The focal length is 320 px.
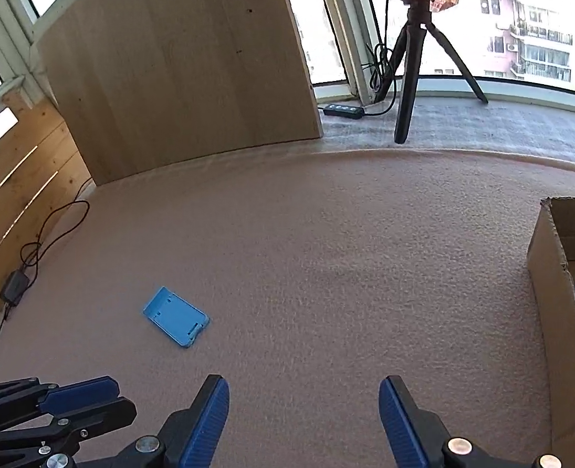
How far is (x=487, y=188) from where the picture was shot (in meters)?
0.284

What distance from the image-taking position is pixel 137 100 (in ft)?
1.650

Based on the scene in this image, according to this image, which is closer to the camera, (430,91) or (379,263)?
(379,263)

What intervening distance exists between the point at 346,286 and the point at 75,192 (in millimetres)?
756

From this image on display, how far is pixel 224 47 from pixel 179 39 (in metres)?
0.081

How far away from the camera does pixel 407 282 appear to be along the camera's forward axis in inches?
9.46

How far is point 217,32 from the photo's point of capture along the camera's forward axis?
39.3cm

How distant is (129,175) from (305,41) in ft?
1.421

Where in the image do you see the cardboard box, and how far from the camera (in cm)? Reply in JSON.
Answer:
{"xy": [551, 270], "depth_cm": 15.8}

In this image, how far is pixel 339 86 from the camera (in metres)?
0.530

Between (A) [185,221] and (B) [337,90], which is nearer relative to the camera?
(A) [185,221]

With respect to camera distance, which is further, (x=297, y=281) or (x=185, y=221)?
(x=185, y=221)

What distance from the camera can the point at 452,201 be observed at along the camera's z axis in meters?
0.285

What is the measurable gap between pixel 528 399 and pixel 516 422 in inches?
0.69

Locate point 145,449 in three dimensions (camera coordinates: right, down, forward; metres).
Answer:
(-0.038, 0.052, 0.063)

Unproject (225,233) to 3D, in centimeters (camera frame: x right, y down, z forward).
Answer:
(-7.0, -0.2, 35.9)

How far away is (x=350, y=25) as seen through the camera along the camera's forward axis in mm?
401

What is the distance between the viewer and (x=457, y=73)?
1.468 feet
